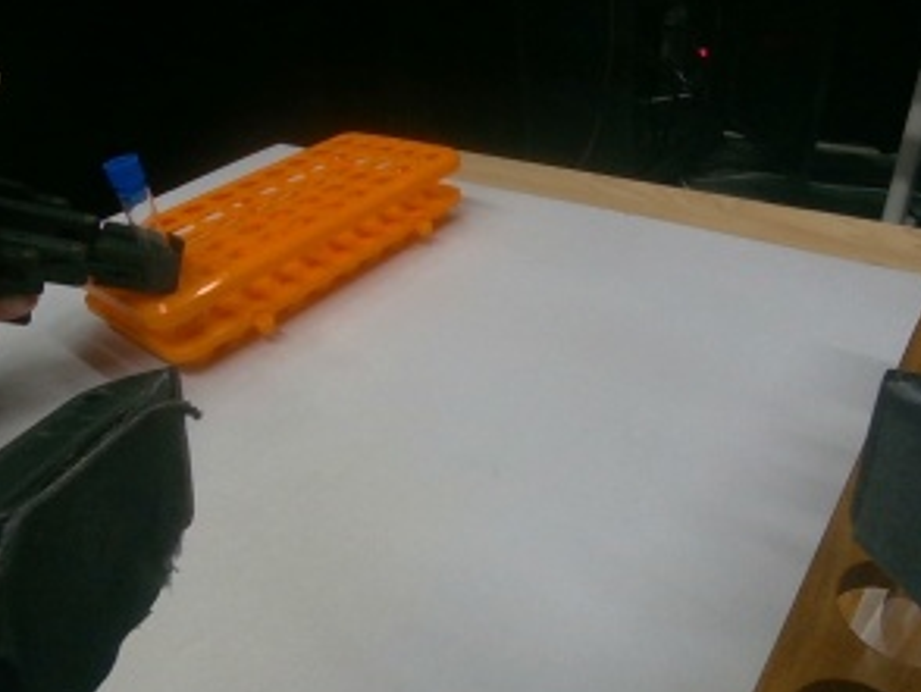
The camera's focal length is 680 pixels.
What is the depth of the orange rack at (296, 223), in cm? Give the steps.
Actual span: about 24.7 cm
Opposite edges: (108, 320), (459, 162)
Span in the image = sqrt((459 - 108)^2 + (320 - 162)^2) = 385 px
Depth = focal length * actual span / span in the image = 680 * 24.7 / 385 = 43.6 cm
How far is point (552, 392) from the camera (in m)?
0.326
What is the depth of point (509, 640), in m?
0.225
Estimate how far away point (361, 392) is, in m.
0.345
